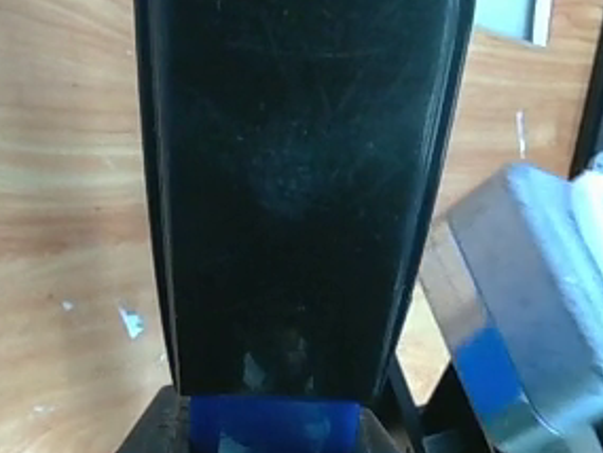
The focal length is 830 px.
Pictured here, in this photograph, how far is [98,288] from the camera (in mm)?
313

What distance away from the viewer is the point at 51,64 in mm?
296

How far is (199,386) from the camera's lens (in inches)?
3.92

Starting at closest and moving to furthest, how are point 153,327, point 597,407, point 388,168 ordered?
point 388,168 → point 597,407 → point 153,327

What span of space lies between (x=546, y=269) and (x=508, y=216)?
1.1 cm

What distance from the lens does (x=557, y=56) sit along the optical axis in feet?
1.589

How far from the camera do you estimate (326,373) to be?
0.321 ft

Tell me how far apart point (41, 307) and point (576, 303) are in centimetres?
22.4

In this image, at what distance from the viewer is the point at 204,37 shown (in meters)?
0.074

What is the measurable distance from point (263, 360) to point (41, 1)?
0.233 m

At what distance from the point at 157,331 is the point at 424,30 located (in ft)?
0.898

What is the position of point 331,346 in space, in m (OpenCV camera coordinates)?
(0.003, 0.014, 0.095)

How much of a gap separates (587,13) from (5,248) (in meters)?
0.365

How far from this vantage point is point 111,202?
0.314m

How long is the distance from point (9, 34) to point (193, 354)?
223 mm

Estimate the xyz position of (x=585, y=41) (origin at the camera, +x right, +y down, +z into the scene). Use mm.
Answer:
(165, -107, 500)

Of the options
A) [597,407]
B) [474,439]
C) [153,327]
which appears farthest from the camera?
[153,327]

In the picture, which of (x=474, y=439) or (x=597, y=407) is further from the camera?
(x=474, y=439)

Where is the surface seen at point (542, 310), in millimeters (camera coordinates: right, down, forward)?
(36, 13, 125)

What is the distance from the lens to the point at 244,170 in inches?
3.19

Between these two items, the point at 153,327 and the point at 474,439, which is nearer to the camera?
the point at 474,439

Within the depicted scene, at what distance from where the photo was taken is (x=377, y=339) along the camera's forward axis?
0.095m
